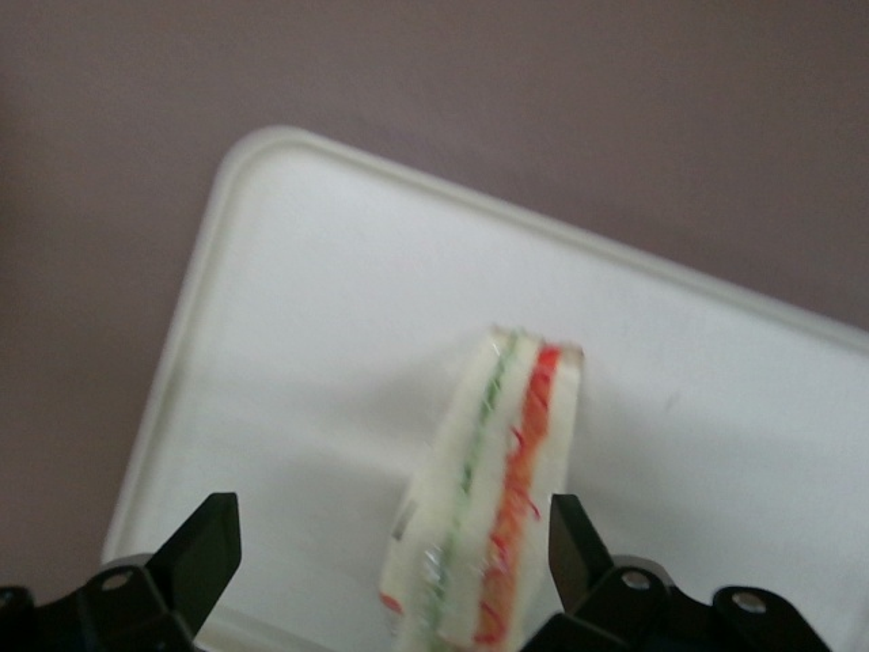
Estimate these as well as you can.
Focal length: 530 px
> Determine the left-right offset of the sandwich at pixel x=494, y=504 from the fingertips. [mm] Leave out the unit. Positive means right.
37
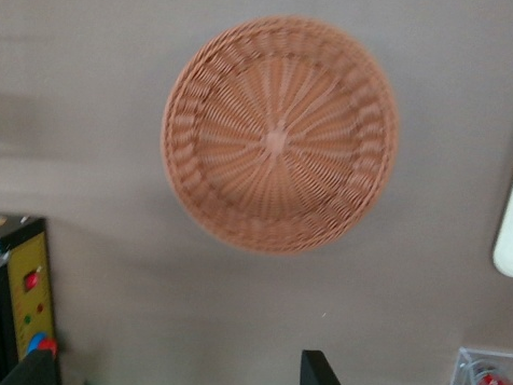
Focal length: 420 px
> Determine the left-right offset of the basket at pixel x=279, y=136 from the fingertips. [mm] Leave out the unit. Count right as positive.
106
